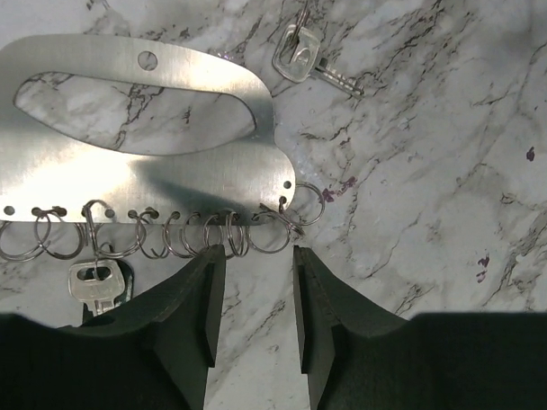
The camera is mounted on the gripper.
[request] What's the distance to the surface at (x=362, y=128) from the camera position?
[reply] About 8 inches.
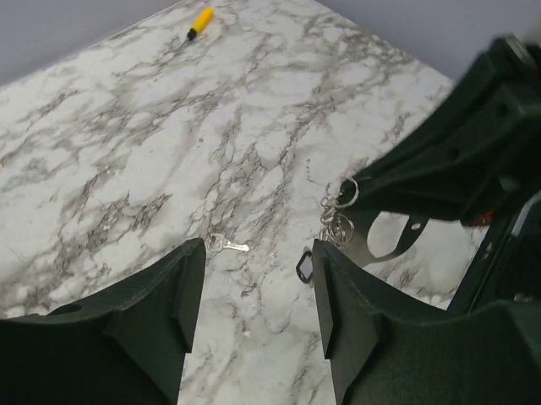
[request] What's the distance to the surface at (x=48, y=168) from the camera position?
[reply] About 18 inches.
